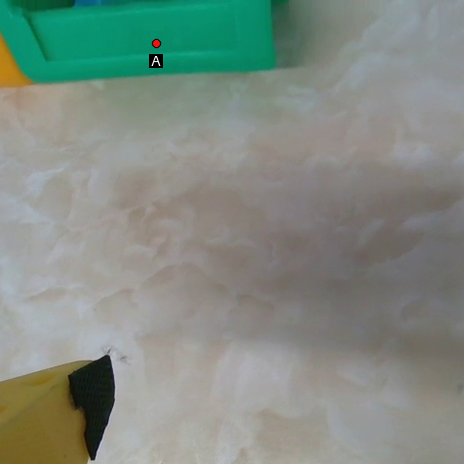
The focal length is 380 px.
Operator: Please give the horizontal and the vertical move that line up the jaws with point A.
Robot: Shift it 5.6 cm to the left and 7.6 cm up.
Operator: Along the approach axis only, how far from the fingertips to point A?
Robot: Close to 10.9 cm.
